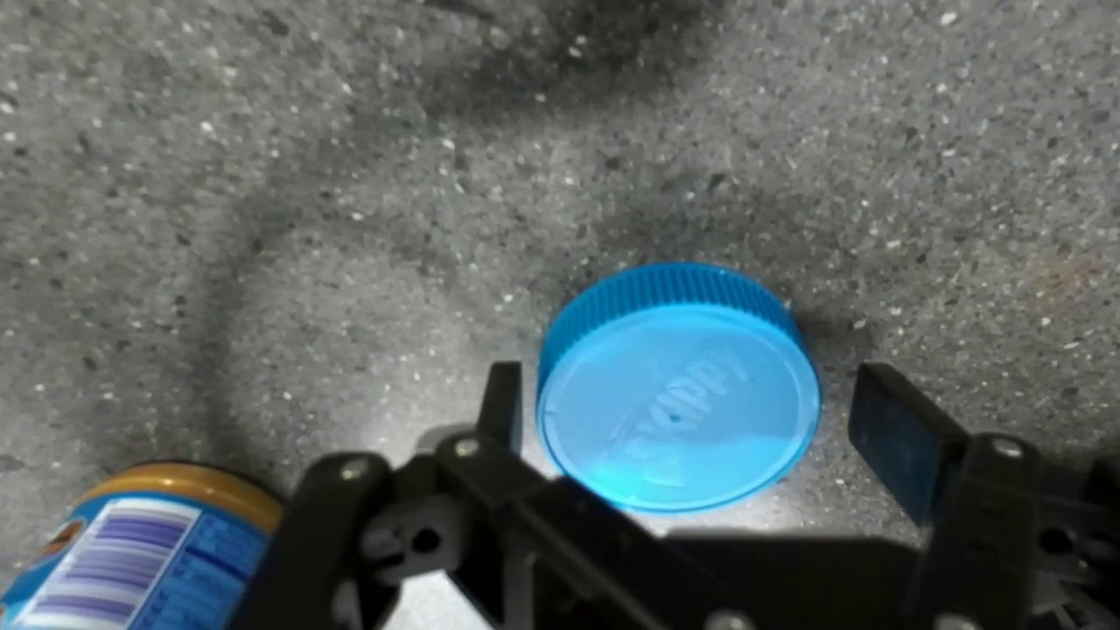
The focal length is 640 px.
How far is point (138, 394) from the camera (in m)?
0.184
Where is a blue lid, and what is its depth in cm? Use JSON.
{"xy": [678, 390], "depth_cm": 14.9}
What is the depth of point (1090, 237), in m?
0.151
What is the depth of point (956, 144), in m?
0.139
